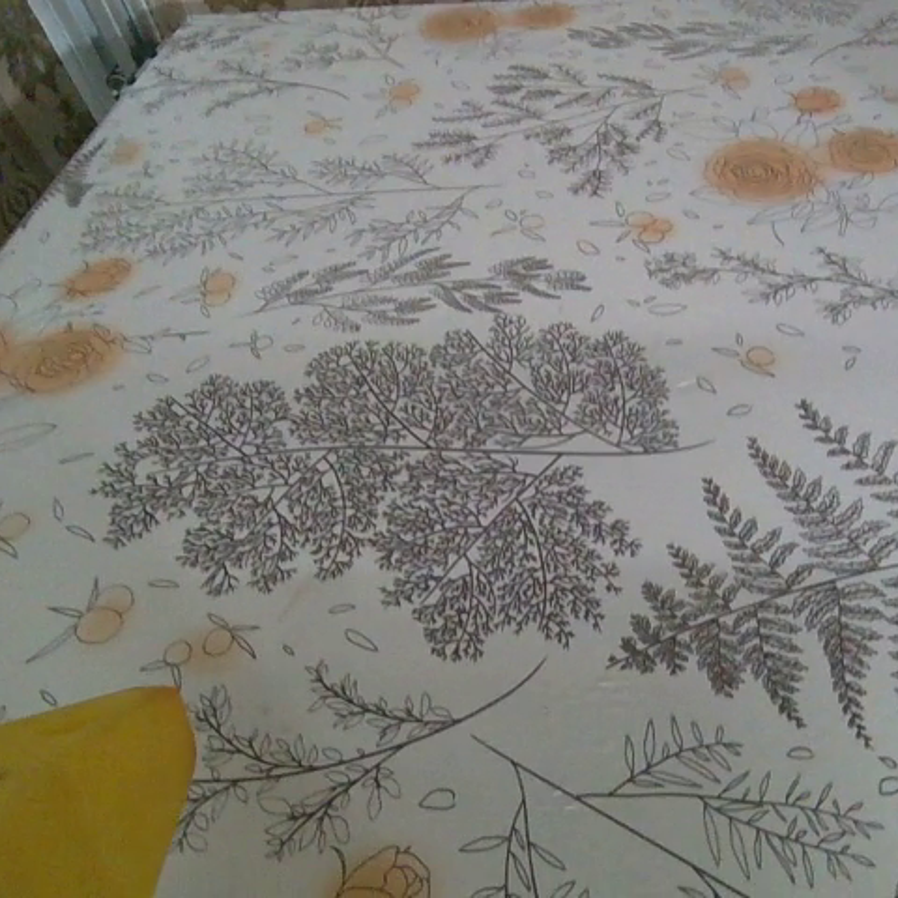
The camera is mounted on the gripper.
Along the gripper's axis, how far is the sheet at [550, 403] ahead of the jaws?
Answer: roughly 4.7 in
